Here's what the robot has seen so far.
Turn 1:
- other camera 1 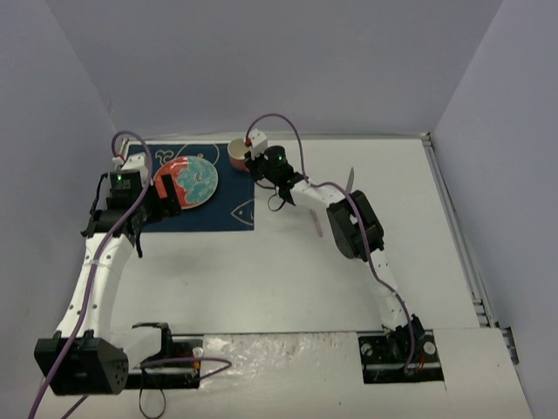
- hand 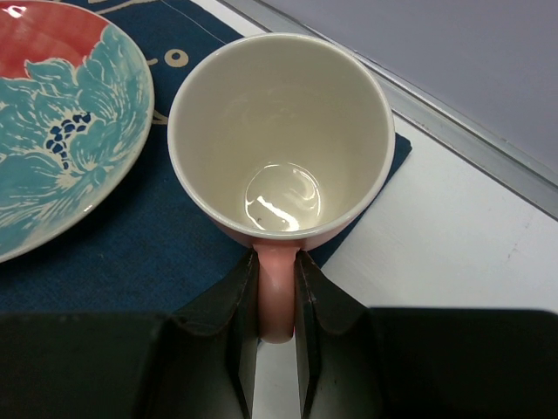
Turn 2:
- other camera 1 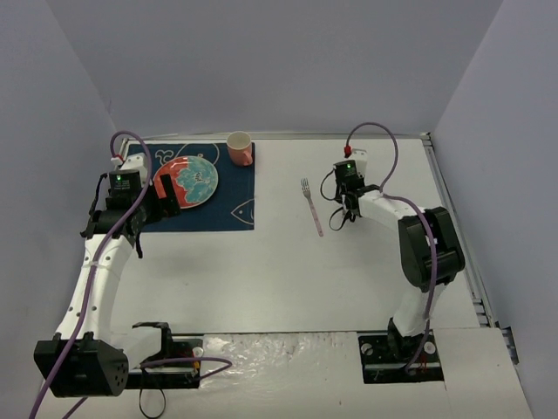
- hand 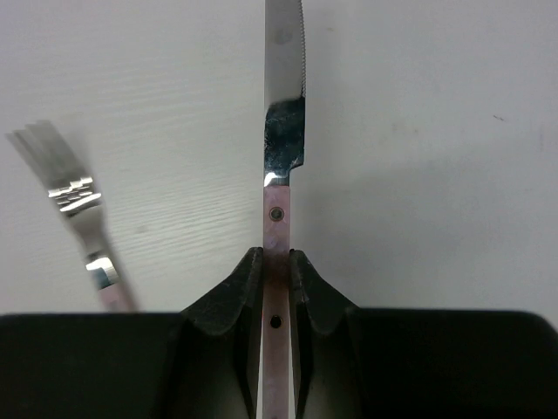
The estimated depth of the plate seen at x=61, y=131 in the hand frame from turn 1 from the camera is 9.2 inches.
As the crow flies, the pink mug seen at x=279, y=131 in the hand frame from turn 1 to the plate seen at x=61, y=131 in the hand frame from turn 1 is 6.4 inches.
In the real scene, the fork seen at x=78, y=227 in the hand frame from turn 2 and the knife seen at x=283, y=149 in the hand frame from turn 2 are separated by 5.4 inches, point to point.
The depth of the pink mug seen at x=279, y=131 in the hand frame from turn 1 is 6.8 inches.
